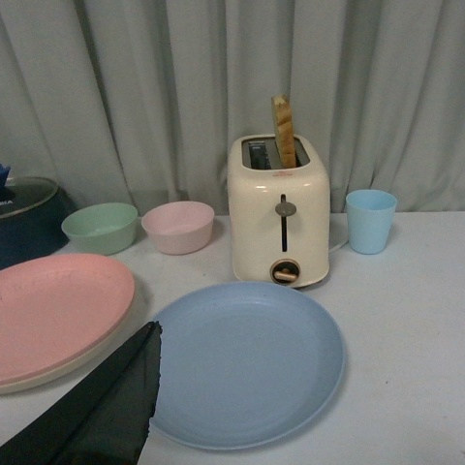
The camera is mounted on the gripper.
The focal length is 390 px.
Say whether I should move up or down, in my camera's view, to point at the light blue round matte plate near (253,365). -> down
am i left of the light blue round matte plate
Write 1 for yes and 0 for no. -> 0
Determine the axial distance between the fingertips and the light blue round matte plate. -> 21.4 cm
